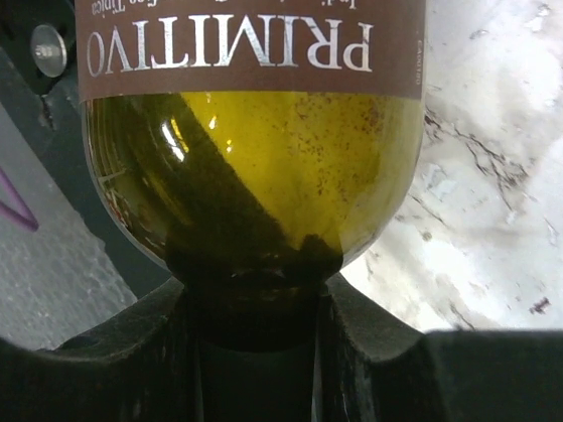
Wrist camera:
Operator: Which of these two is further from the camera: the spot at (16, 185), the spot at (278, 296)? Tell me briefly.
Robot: The spot at (16, 185).
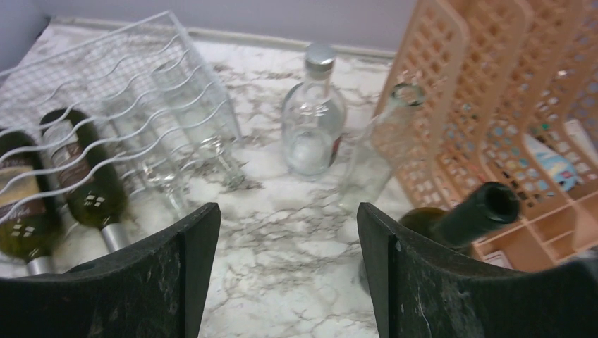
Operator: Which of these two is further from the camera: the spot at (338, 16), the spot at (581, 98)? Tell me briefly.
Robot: The spot at (338, 16).
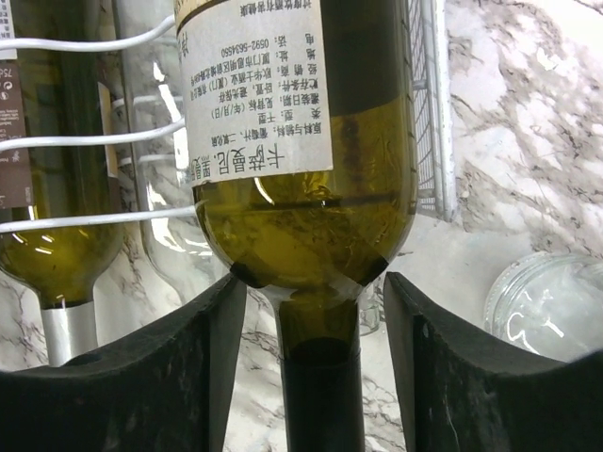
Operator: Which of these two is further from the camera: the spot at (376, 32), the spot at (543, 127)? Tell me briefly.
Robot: The spot at (543, 127).
